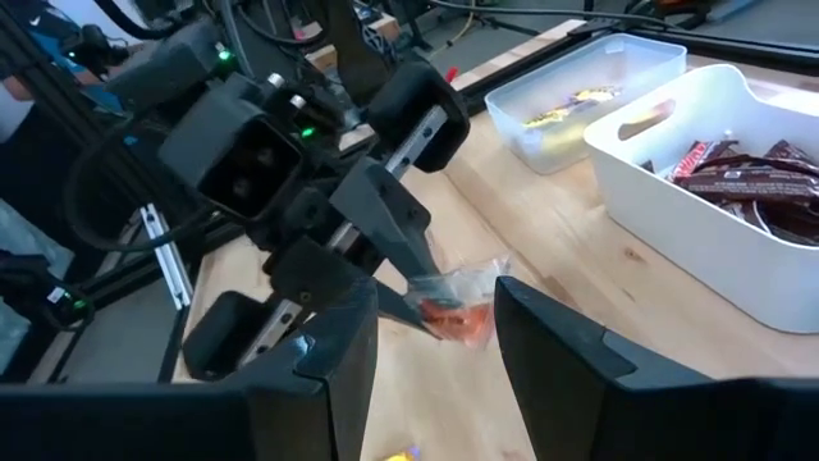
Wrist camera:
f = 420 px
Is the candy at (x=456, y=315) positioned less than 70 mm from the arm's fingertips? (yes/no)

Yes.

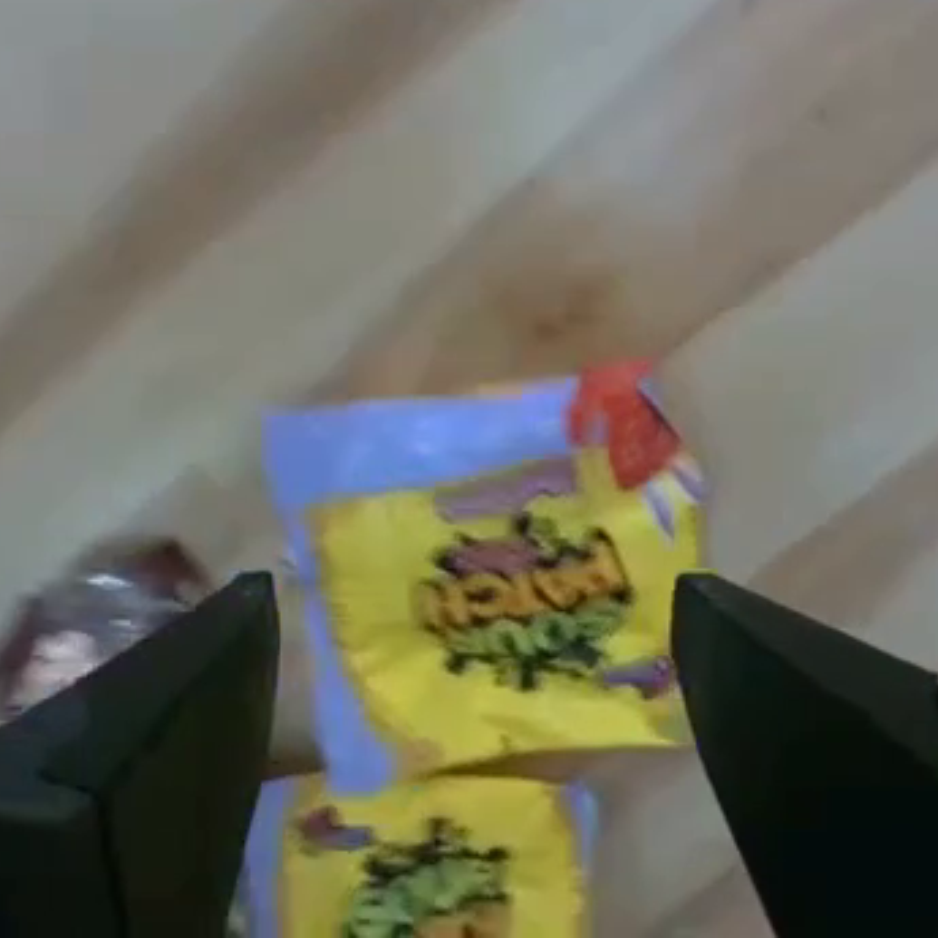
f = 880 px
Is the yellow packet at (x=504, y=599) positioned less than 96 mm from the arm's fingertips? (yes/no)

Yes.

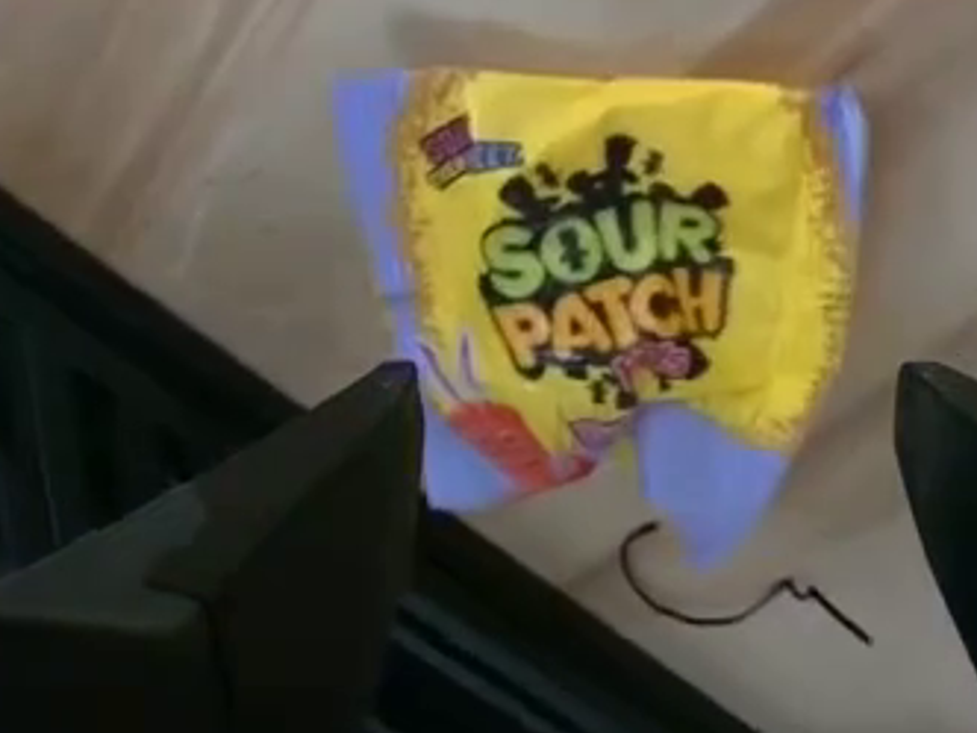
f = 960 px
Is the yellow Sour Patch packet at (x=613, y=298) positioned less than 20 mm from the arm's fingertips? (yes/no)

No.

